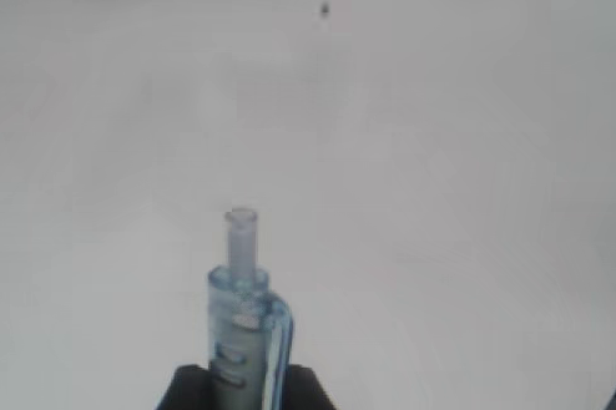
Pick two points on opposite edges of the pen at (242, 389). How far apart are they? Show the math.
Physical span ≈ 1.3 cm
Endpoints: (212, 389), (280, 390)
Span in the image = sqrt((280 - 212)^2 + (390 - 389)^2) = 68 px
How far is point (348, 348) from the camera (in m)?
0.297
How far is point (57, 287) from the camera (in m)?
0.302
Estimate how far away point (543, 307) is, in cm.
31.2
